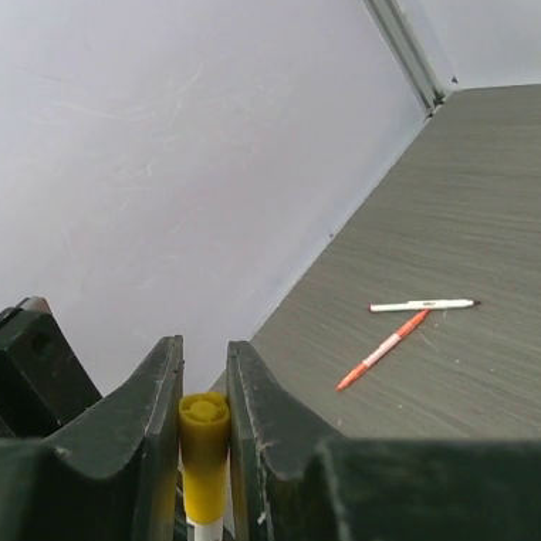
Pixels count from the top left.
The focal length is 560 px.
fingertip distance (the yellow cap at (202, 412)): 0.025 m.
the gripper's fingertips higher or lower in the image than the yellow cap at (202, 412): Higher.
